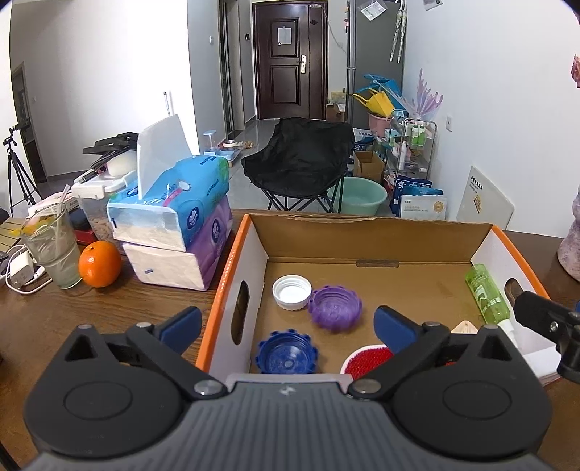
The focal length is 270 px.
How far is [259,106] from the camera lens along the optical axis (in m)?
4.146

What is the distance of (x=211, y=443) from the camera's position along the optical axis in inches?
1.57

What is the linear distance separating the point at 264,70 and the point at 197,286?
176.37 inches

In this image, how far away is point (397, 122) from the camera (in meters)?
1.669

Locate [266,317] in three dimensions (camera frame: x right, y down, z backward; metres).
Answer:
(-0.023, 0.078, -0.273)

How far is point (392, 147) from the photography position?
187.0 centimetres

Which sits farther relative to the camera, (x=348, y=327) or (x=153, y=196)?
(x=348, y=327)

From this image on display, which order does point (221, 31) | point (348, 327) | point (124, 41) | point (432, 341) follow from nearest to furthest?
point (432, 341) → point (348, 327) → point (124, 41) → point (221, 31)

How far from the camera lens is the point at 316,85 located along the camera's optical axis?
3.833m

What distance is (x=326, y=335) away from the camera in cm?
25.7

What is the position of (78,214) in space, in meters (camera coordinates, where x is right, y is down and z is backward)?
(-0.349, -0.045, -0.349)

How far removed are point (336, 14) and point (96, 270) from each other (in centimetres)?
456.1

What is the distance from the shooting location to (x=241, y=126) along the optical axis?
3.600 metres

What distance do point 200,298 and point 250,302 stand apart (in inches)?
2.92

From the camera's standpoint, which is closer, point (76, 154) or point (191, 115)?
point (191, 115)

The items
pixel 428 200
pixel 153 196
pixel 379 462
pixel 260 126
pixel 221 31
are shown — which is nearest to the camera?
pixel 379 462

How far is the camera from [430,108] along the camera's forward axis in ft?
5.249

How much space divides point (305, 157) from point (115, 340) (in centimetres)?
151.7

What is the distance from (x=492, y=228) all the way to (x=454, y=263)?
7.6cm

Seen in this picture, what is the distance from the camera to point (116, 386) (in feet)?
0.167

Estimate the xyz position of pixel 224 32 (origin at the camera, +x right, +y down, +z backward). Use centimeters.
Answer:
(-81.5, -265.7, -260.4)

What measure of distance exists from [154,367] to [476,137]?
1511 mm

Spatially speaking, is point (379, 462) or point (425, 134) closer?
point (379, 462)
